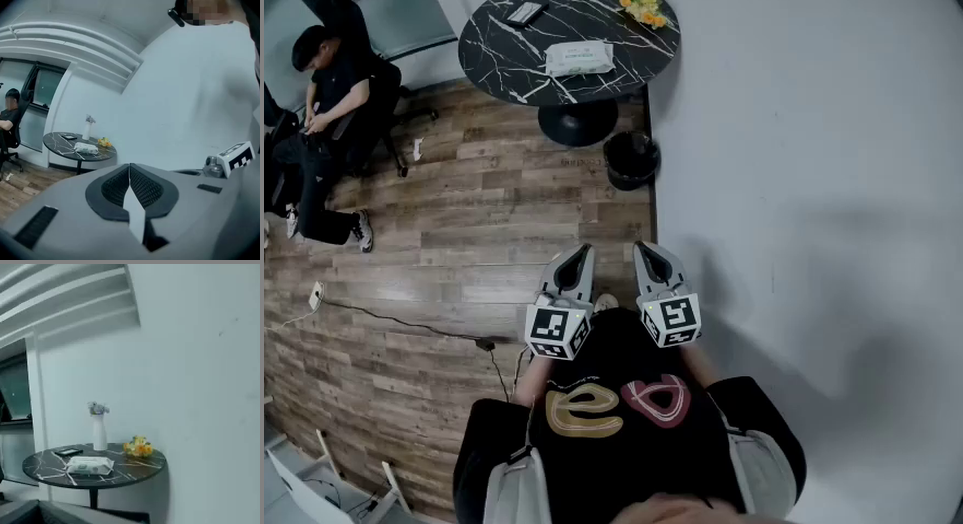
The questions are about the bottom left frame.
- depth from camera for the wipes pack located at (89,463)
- 0.60 m
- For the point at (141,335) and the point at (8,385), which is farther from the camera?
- the point at (8,385)
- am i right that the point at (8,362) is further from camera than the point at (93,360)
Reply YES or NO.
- YES
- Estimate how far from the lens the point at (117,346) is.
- 1.36 m
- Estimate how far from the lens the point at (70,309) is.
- 1.40 m
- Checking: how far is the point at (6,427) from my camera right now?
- 1.55 m
